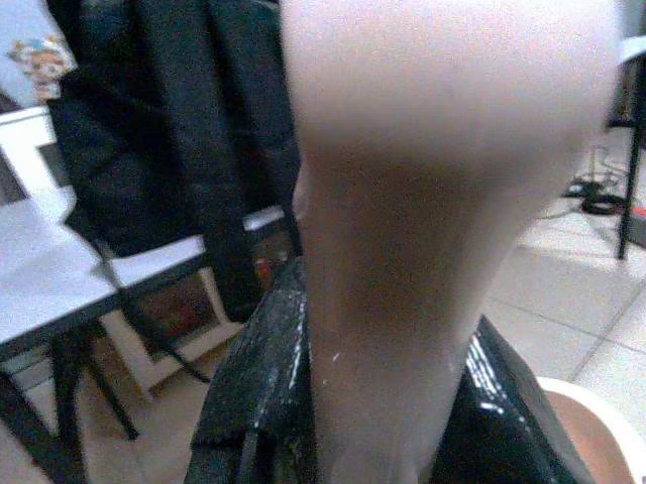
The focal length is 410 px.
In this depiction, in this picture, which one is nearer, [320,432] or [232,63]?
[320,432]

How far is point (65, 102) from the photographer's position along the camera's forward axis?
0.42 metres

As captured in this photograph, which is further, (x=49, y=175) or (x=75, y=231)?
(x=49, y=175)

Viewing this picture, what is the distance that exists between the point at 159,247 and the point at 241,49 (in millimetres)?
233

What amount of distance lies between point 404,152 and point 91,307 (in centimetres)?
43.2

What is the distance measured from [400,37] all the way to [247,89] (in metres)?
0.34

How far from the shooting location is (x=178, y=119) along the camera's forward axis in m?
0.34

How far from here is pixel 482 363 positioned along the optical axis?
0.06 metres

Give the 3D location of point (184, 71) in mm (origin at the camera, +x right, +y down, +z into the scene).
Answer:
(-116, -141, 336)

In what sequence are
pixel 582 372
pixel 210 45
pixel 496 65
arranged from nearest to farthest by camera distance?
1. pixel 496 65
2. pixel 210 45
3. pixel 582 372

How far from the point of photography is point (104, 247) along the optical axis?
448mm

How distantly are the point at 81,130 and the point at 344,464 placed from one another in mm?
459

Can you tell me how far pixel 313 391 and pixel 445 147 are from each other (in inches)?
1.54

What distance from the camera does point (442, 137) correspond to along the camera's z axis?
52mm

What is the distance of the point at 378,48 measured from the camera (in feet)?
0.17

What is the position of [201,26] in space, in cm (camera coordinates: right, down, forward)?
(-10.5, -18.1, 34.2)

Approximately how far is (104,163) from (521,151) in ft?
1.48

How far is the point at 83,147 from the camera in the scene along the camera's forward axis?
16.49 inches

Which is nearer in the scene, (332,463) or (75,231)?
(332,463)

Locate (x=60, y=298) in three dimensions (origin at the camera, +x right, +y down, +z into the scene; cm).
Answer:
(-27.2, 5.8, 41.8)

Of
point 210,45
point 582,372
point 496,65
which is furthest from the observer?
point 582,372

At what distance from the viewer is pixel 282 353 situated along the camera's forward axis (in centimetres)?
6.0

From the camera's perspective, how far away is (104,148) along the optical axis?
0.42 metres
